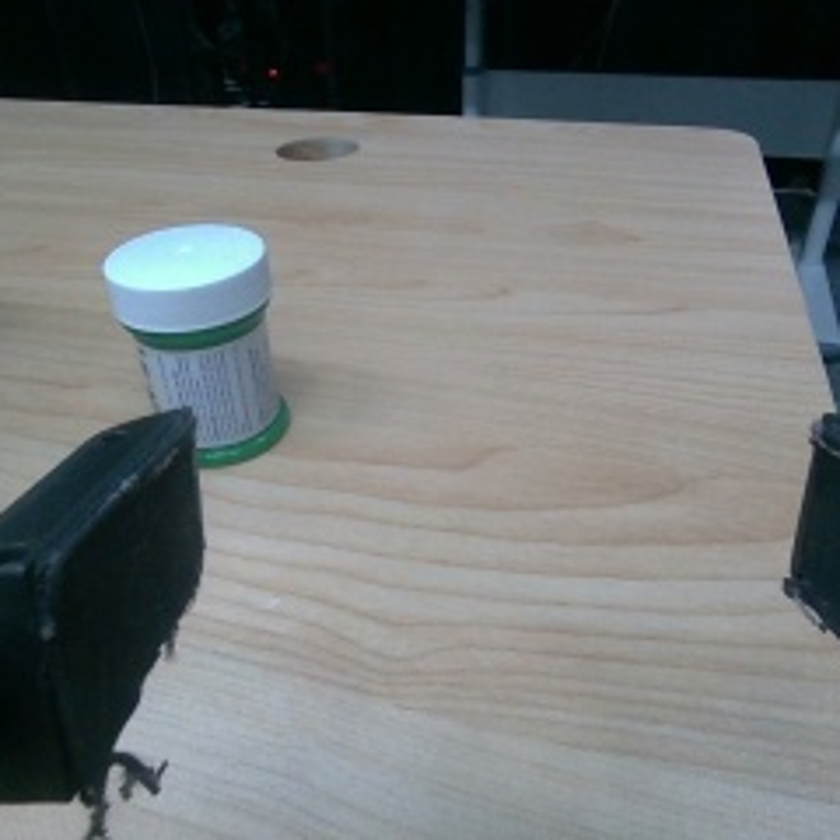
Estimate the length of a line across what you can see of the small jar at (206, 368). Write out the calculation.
Physical span ≈ 6.3 cm
Edge pixels: (179, 230), (225, 463)
Span in the image = √((225 − 179)² + (463 − 230)²) = 237 px
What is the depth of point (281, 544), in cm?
18.4
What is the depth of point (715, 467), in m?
0.20
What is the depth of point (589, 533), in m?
0.18
